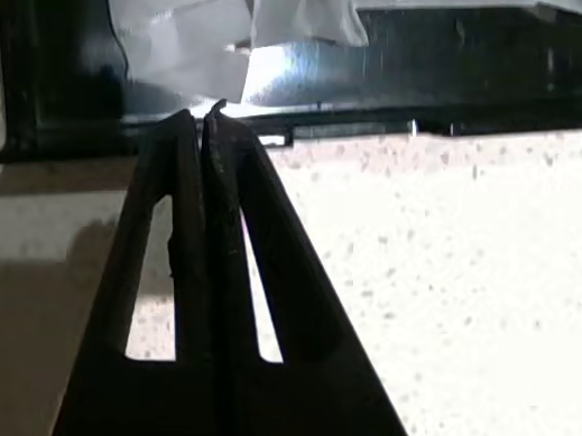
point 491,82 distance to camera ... 26.3 cm
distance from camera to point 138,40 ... 22.9 cm
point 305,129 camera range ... 24.0 cm
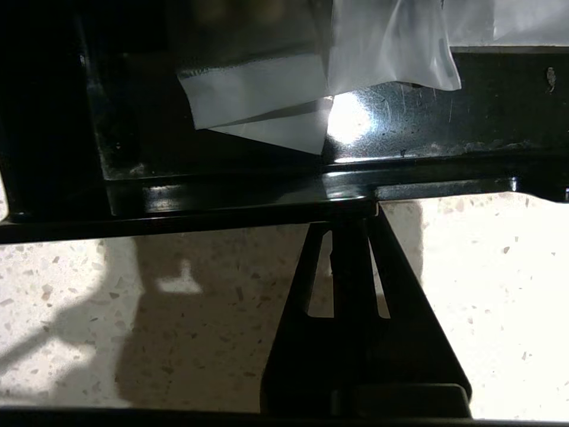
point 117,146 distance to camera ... 12.9 cm
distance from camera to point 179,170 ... 13.2 cm
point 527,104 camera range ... 12.8 cm
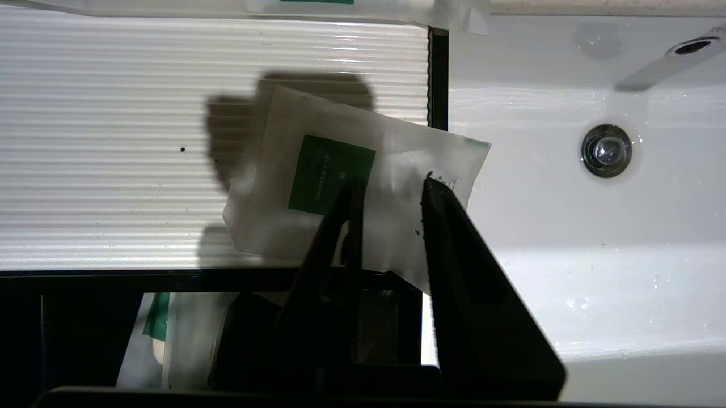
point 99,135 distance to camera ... 15.6 cm
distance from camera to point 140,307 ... 20.9 cm
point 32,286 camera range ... 15.3 cm
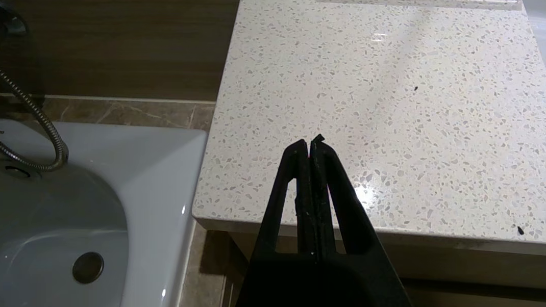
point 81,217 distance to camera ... 80.0 cm
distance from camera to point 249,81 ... 33.0 cm
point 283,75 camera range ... 33.2 cm
